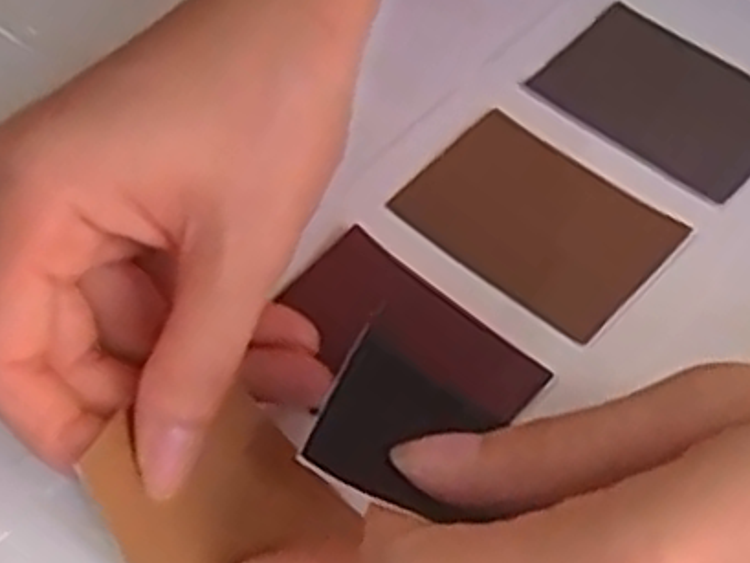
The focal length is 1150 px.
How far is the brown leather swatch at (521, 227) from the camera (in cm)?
31.7
